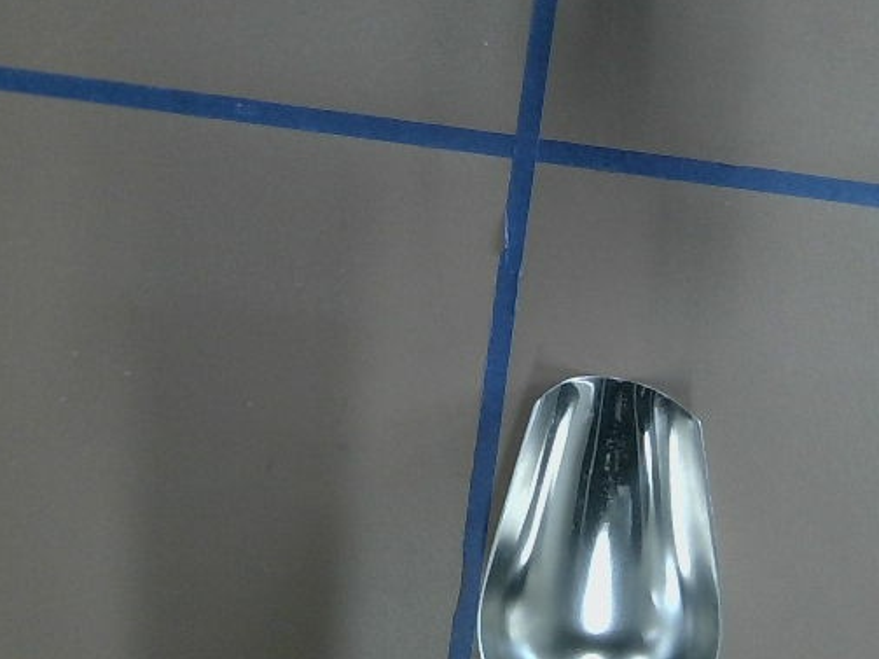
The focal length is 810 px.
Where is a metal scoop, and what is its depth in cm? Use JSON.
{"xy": [602, 595], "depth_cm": 34.0}
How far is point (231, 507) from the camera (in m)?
0.35
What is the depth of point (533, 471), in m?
0.34
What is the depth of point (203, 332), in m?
0.35
